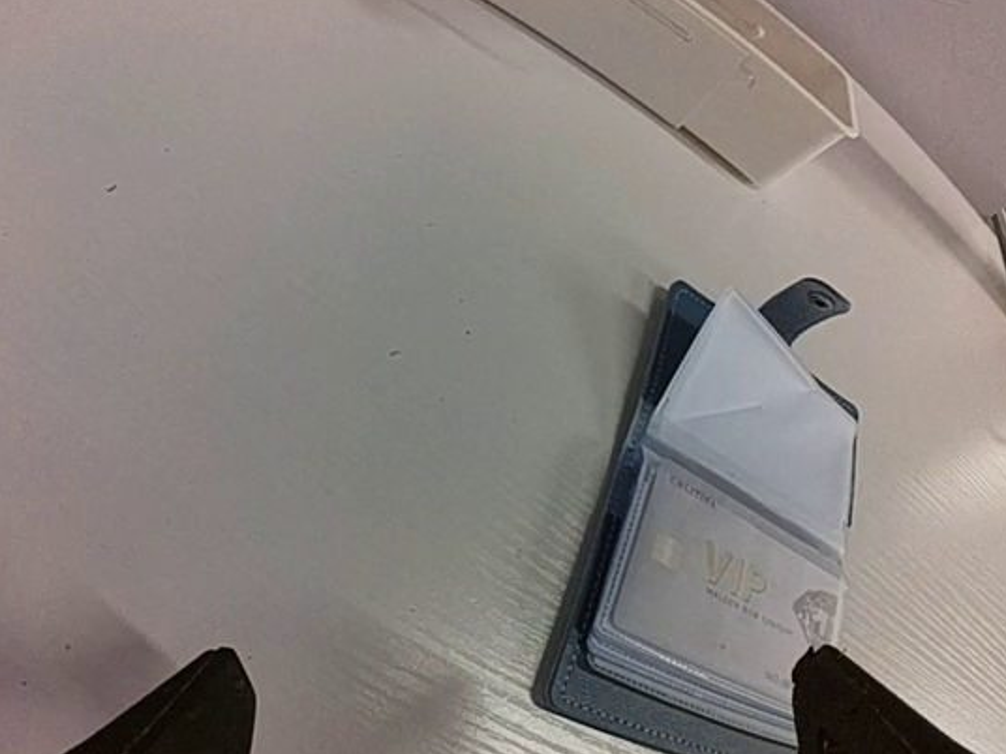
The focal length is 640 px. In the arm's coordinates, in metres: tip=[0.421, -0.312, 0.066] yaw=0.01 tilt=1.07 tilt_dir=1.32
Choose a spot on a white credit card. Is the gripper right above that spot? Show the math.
White credit card: at (714, 595)
Spot straight below the gripper: (415, 707)
Offset right in the picture ~ 0.083 m
Offset up in the picture ~ 0.032 m
Picture right, in the arm's axes = (cos(yaw), sin(yaw)) = (cos(0.01), sin(0.01)) = (1.000, 0.010)
Picture up, in the arm's axes = (-sin(yaw), cos(yaw)) = (-0.010, 1.000)
Move = offset right * picture right + offset up * picture up = 0.083 * (1.000, 0.010) + 0.032 * (-0.010, 1.000) = (0.083, 0.033) m
Goal = tip + move = (0.421, -0.312) + (0.083, 0.033) = (0.504, -0.279) m
Length of the move = sqrt(0.083**2 + 0.033**2) = 0.089 m
Lined up (within 0.02 m)? 0.089 >= 0.02, so no
